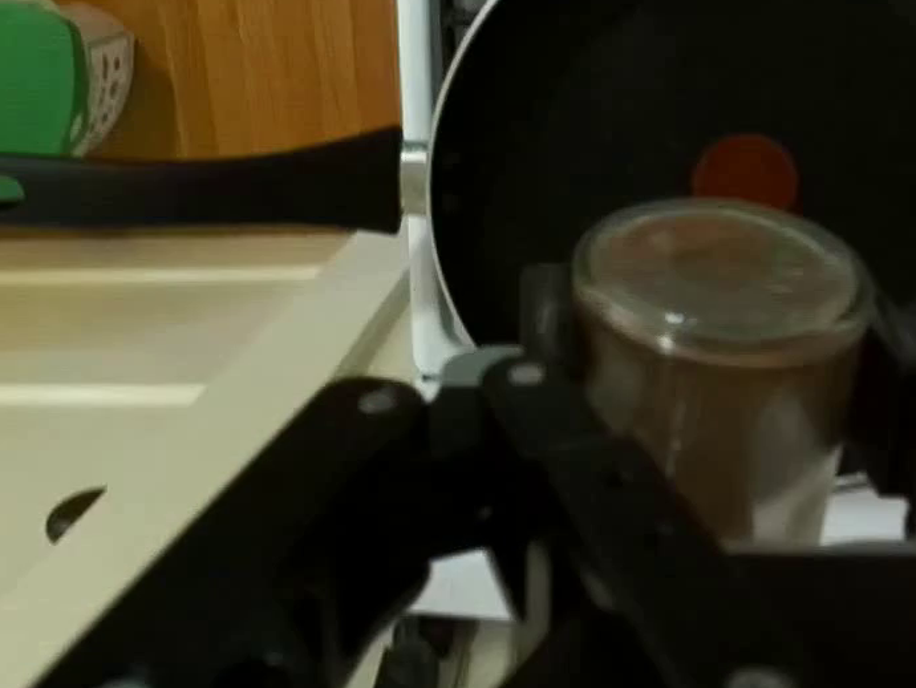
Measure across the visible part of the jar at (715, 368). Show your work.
Physical size ≈ 4.1 cm
Edge pixels: (581, 335), (848, 402)
Apparent size = √((848 - 581)² + (402 - 335)²) = 275 px
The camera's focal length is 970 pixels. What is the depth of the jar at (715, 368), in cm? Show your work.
Depth = focal length × physical size / apparent size = 970 × 4.1 / 275 = 14.5 cm
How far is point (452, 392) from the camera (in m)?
0.130
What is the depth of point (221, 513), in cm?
9.8
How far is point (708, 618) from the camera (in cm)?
7.6
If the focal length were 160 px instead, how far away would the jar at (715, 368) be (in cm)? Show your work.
Depth = focal length × physical size / apparent size = 160 × 4.1 / 275 = 2.4 cm
